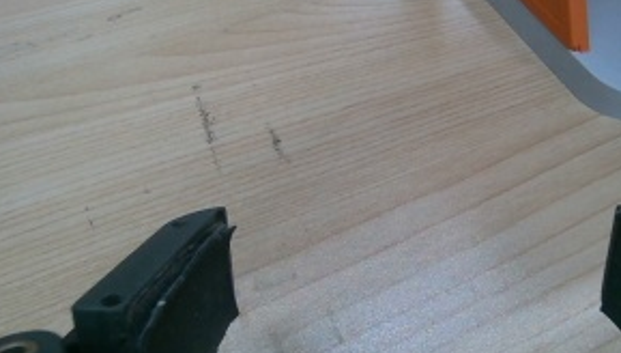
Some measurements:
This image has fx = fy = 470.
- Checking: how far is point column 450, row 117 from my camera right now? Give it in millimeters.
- Roughly 163mm from the viewpoint.
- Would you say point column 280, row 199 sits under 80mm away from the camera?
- no
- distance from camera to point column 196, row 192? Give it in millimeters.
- Somewhere near 158mm.
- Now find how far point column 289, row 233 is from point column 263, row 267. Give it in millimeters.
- About 13mm.
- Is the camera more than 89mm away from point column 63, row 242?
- yes
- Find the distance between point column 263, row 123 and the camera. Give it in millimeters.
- I'd say 170mm.
